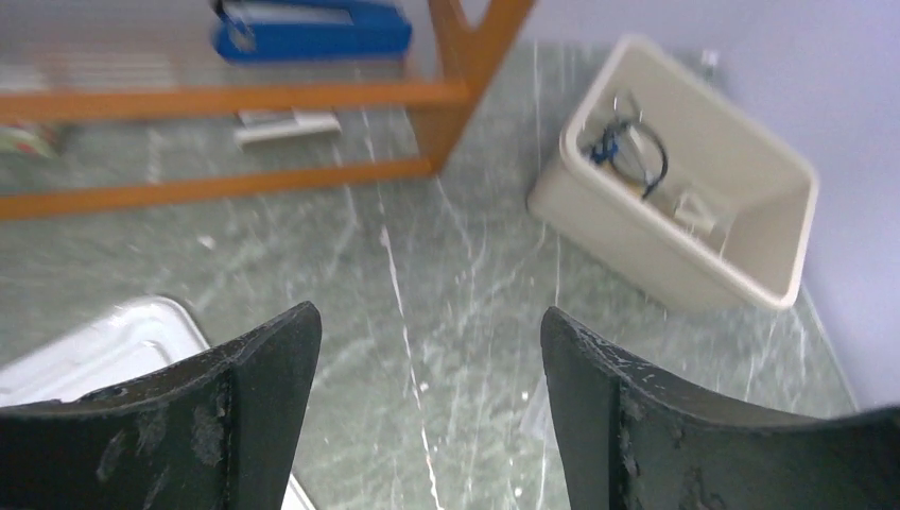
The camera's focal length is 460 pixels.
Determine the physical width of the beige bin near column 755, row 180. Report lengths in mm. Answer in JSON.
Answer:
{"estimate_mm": 289}
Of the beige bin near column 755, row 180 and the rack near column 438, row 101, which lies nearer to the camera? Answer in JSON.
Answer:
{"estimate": "rack"}
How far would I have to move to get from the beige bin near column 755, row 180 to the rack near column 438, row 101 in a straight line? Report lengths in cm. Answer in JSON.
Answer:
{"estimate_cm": 43.4}
